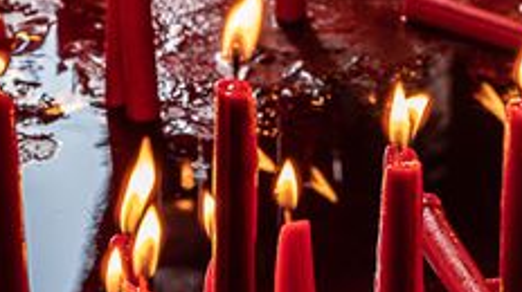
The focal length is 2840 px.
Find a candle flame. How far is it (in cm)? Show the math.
Location: (138, 189)
Opposite edges: (124, 234), (149, 138)
Size in pixels = √((149 - 124)² + (234 - 138)²) = 99 px
True size ≈ 4.9 cm
Depth = focal length · true size / size in pixels = 2840 · 4.9 / 99 = 140.6 cm
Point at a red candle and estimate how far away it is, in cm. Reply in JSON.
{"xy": [235, 288], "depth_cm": 127.8}
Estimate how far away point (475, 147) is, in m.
1.788
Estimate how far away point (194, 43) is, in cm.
192.2
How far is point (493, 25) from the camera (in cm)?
192.9
